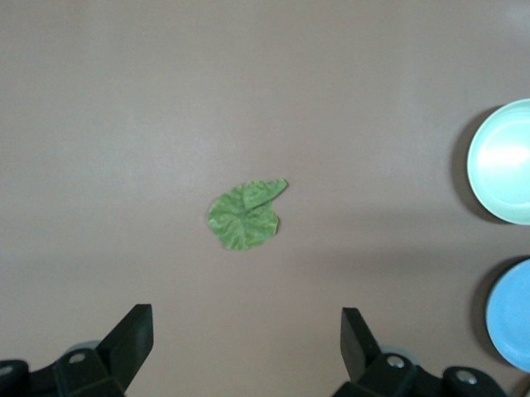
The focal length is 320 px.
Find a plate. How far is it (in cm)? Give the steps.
Location: (499, 149)
Endpoints: (498, 109), (498, 217)
Apparent span = 217 - 109 = 108 px
Real span ~ 17.3 cm
Distance = focal length * real span / apparent span = 320 * 17.3 / 108 = 51.3 cm
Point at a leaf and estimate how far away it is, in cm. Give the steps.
Location: (243, 221)
Endpoints: (241, 185), (261, 243)
Apparent span = sqrt((261 - 241)**2 + (243 - 185)**2) = 61 px
Real span ~ 10.3 cm
Distance = focal length * real span / apparent span = 320 * 10.3 / 61 = 54.0 cm
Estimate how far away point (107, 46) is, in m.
0.525
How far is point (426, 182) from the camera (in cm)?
52.8
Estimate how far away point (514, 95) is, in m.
0.518
